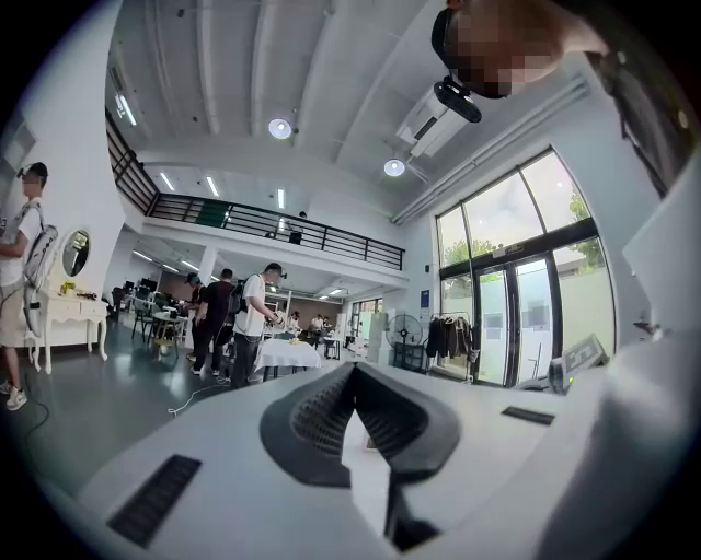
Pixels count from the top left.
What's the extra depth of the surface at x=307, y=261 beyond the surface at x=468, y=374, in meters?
1.38 m, approximately.

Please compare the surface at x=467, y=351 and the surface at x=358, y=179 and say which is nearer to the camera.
The surface at x=467, y=351 is closest.

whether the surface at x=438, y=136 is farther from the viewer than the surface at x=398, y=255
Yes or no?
No

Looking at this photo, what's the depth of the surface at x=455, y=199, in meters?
That's 3.82 m.

